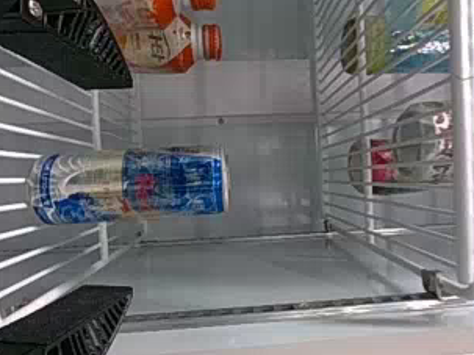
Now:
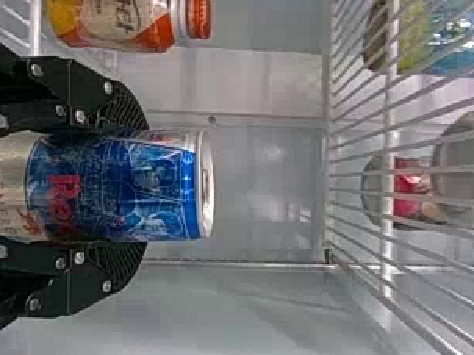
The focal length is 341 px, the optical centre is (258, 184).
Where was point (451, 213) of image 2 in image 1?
[405, 173]
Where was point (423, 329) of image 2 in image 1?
[395, 257]
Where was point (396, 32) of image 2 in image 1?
[363, 45]
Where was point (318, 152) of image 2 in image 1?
[312, 141]
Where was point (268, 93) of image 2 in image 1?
[267, 95]
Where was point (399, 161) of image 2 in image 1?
[373, 142]
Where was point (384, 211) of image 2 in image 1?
[365, 180]
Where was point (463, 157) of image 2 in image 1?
[410, 134]
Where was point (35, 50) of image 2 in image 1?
hidden
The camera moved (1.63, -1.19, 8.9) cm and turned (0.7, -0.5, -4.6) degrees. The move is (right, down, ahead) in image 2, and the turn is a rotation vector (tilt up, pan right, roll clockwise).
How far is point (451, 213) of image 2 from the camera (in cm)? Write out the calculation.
Match in image 1: (405, 173)
Lens distortion: small
Corrected for the turn = (405, 173) rotated by (-0.7, 0.5, 4.6) degrees = (409, 189)
Shift in x = 409 - 451 = -42 px
Pixels from centre = 409 - 258 = 151 px
Depth = (focal length · move right - pixels from centre · move ahead) / shift = (341 · 1.63 - 151 · 8.9) / (-42) = (555.83 - 1343.9) / (-42) = -788.07 / (-42) = 18.8 cm
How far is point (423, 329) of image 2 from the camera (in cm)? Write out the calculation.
Match in image 1: (395, 257)
Lens distortion: small
Corrected for the turn = (395, 257) rotated by (-0.7, 0.5, 4.6) degrees = (392, 273)
Shift in y = 273 - 329 = -56 px
Pixels from centre = 273 - 184 = 89 px
Depth = (focal length · move down - pixels from centre · move ahead) / shift = (341 · (-1.19) - 89 · 8.9) / (-56) = (-405.79 - 792.1) / (-56) = -1197.89 / (-56) = 21.4 cm
